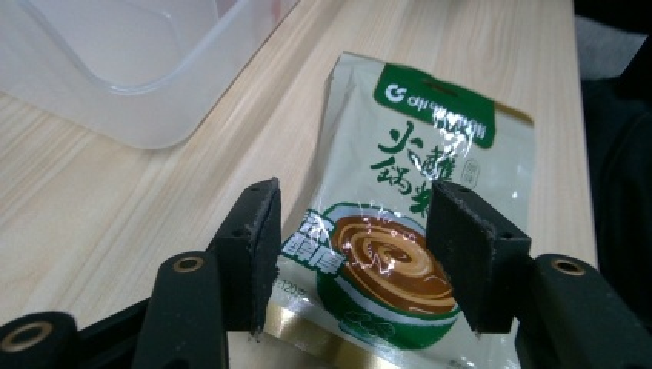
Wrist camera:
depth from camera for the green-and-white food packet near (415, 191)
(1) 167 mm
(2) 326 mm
(1) 167 mm
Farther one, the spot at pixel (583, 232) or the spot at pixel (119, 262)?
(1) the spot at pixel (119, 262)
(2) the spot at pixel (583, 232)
(2) the spot at pixel (583, 232)
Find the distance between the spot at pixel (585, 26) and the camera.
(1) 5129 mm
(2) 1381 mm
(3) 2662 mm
(2) 1381 mm
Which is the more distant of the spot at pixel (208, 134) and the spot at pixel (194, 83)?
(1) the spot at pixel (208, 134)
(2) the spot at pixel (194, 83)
(1) the spot at pixel (208, 134)
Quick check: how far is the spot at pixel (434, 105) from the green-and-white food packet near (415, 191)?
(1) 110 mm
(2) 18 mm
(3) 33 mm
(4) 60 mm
(4) 60 mm
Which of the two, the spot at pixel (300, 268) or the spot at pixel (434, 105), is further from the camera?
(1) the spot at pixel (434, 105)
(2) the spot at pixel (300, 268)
(1) the spot at pixel (434, 105)
